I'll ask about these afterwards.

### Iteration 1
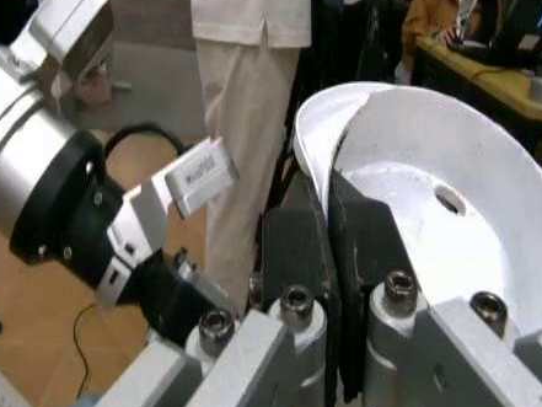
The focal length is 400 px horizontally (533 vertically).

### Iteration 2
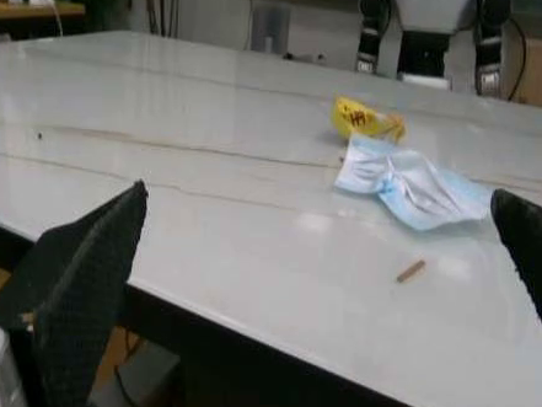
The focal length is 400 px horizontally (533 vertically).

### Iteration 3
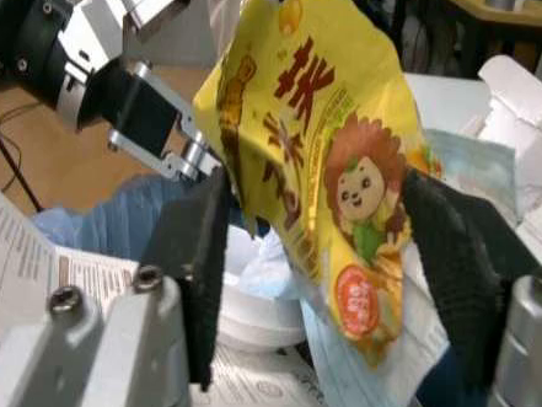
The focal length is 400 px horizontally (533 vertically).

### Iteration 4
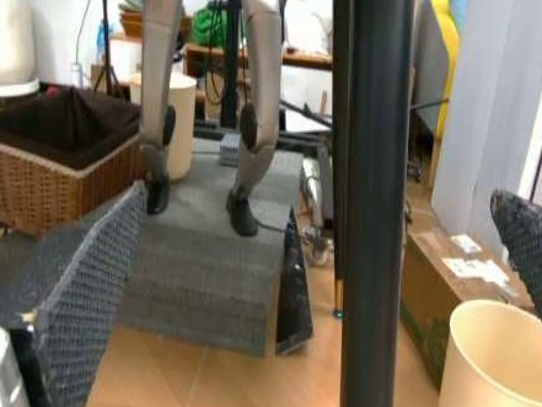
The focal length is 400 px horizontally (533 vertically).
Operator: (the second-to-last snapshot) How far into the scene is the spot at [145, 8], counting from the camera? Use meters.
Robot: 0.24 m.
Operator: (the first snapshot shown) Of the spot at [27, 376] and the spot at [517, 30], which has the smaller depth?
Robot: The spot at [27, 376].
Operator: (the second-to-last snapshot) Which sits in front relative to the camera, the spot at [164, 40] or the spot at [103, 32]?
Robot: The spot at [103, 32].
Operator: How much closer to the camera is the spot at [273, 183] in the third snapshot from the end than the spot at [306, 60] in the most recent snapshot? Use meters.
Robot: 1.79 m.
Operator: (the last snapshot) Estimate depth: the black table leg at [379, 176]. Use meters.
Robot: 0.30 m.
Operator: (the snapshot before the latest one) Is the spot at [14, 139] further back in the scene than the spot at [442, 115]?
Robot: Yes.
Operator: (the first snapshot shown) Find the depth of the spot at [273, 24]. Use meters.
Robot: 0.84 m.
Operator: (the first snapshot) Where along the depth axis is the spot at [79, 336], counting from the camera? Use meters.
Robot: 1.36 m.
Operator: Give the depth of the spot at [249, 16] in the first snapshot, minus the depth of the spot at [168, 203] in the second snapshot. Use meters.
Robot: 0.51 m.
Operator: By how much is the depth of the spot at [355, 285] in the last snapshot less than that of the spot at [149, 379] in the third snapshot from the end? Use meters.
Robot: 0.85 m.
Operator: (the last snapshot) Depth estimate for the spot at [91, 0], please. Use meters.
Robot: 2.51 m.
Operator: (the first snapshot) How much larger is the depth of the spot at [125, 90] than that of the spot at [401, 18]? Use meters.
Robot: 1.07 m.
